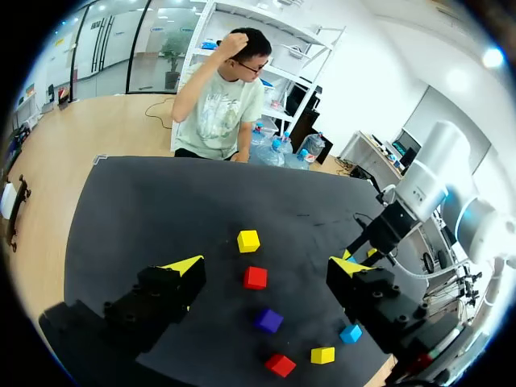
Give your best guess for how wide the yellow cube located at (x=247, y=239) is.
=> 0.037m
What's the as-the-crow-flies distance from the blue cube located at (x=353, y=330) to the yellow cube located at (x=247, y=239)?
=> 0.283m
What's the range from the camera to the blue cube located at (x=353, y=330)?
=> 0.222m
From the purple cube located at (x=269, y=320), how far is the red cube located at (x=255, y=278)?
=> 0.072m
